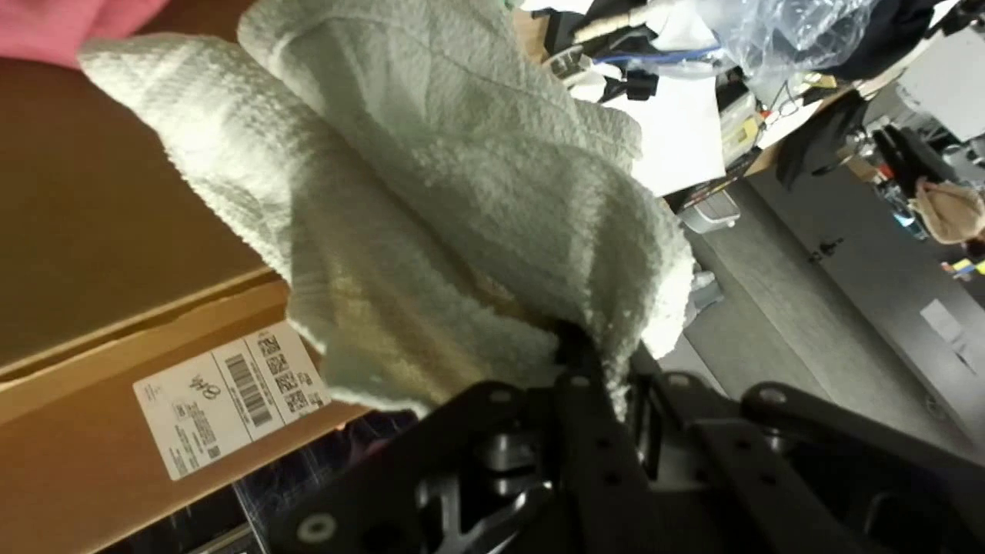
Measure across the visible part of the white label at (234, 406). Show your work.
True size ≈ 9.9 cm
Edges: (209, 350), (251, 442)
Size in pixels = √((251 - 209)² + (442 - 350)²) = 101 px
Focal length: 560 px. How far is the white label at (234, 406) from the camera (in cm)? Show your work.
Depth = focal length × true size / size in pixels = 560 × 9.9 / 101 = 54.9 cm
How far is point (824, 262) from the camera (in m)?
2.83
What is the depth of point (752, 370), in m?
3.05
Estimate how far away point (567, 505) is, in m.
0.09
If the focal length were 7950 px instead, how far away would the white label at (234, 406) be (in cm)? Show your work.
Depth = focal length × true size / size in pixels = 7950 × 9.9 / 101 = 779.3 cm
